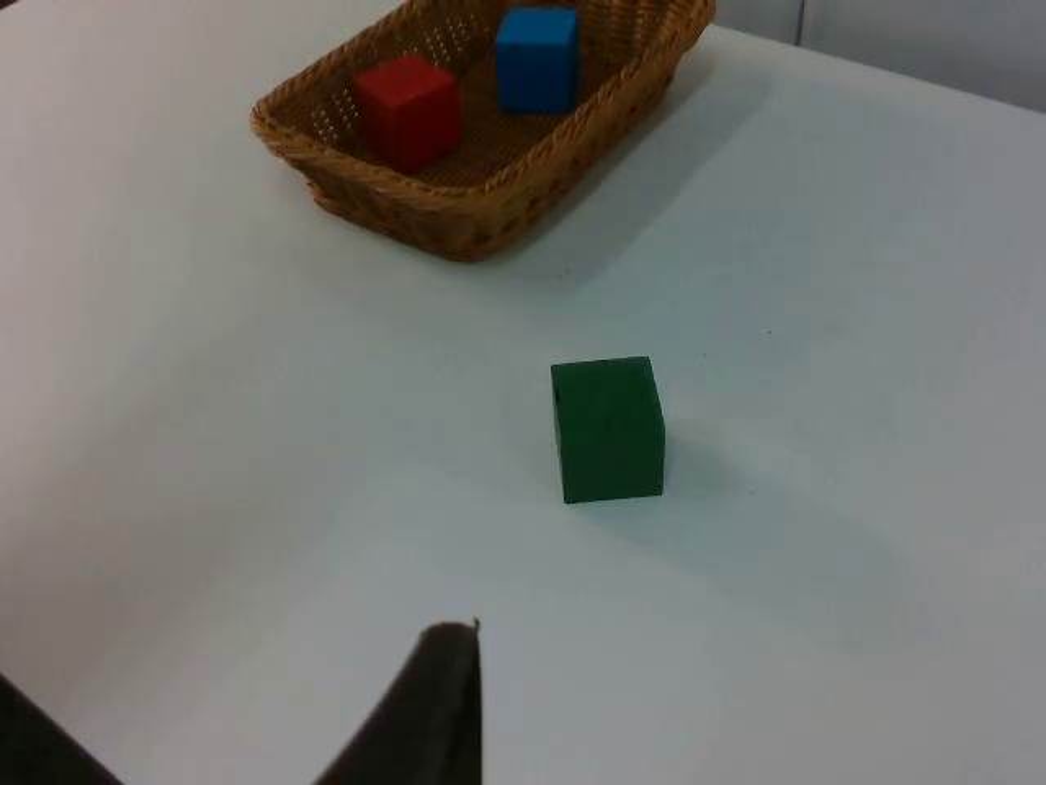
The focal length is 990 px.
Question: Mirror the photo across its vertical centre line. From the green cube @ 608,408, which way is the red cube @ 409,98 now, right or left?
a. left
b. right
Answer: b. right

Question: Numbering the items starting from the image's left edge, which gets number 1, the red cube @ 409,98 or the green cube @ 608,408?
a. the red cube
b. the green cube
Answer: a. the red cube

